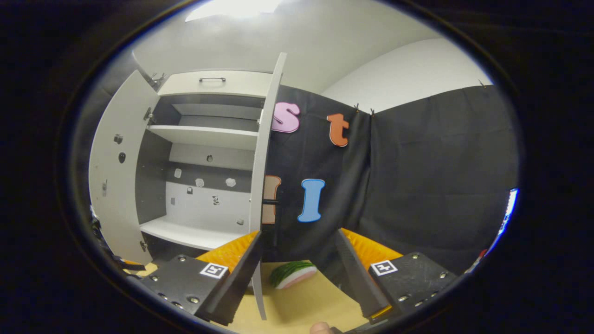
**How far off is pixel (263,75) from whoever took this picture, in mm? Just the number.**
486

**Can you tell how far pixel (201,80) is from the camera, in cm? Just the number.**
39.0

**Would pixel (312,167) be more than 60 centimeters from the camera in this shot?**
yes

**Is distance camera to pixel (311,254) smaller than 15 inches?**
no

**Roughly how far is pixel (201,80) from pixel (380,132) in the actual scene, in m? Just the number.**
1.209

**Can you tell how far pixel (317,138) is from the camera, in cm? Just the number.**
94.1

